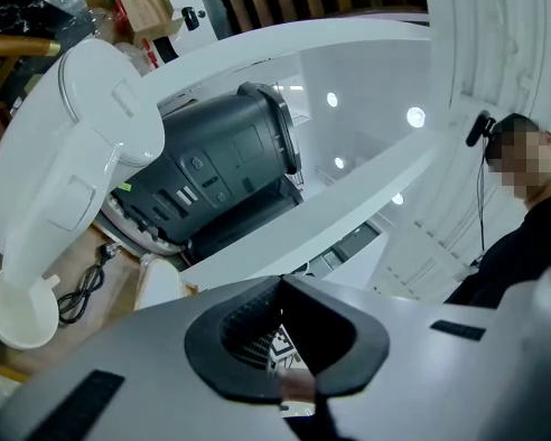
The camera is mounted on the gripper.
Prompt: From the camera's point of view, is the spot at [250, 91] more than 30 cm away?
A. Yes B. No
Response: A. Yes

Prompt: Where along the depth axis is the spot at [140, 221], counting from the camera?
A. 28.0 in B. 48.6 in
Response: A. 28.0 in

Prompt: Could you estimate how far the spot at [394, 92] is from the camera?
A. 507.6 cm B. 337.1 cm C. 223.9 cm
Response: C. 223.9 cm

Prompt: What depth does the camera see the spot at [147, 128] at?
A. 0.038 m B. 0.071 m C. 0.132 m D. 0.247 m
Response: C. 0.132 m

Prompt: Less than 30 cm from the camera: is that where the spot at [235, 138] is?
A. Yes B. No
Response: B. No

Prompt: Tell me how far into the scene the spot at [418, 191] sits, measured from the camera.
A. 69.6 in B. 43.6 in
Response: A. 69.6 in

